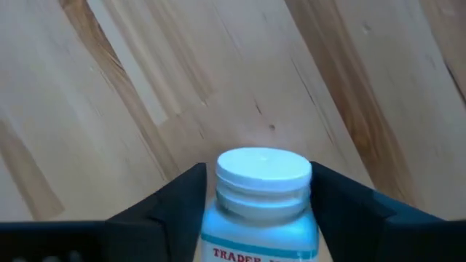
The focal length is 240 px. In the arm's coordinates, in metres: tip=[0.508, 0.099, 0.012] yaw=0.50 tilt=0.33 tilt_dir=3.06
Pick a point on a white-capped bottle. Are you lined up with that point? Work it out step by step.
White-capped bottle: at (263, 193)
Where the gripper would land: (260, 171)
Gap right in the image ≈ 0.006 m
Gap up in the image ≈ 0.001 m
Image right, in the arm's axes = (cos(yaw), sin(yaw)) = (cos(0.50), sin(0.50)) = (0.878, 0.479)
Image up, in the arm's axes = (-sin(yaw), cos(yaw)) = (-0.479, 0.878)
Move = gap right × image right + gap up × image up = 0.006 × (0.878, 0.479) + 0.001 × (-0.479, 0.878) = (0.005, 0.004) m
Target = tip + move = (0.508, 0.099) + (0.005, 0.004) = (0.513, 0.103) m
Length of the move = √(0.005² + 0.004²) = 0.006 m
Lined up (within 0.02 m)? 0.006 < 0.02, so yes
